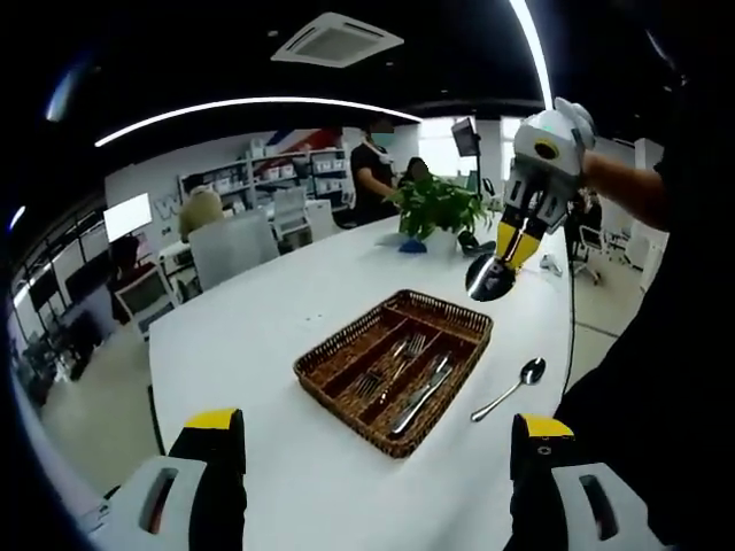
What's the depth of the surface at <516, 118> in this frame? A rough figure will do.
343 centimeters
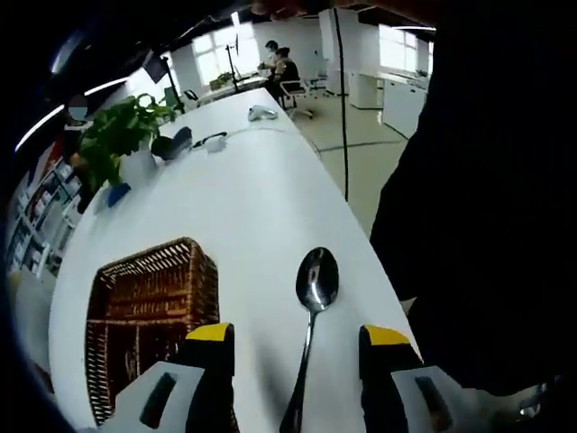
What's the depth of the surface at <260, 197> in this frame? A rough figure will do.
30 centimeters
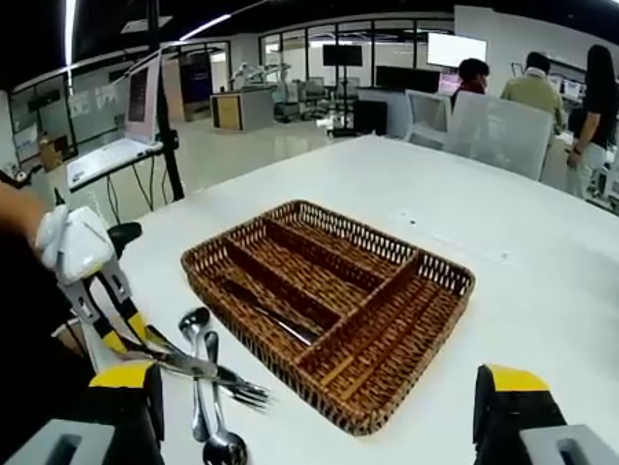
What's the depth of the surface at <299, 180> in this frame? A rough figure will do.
78 centimeters
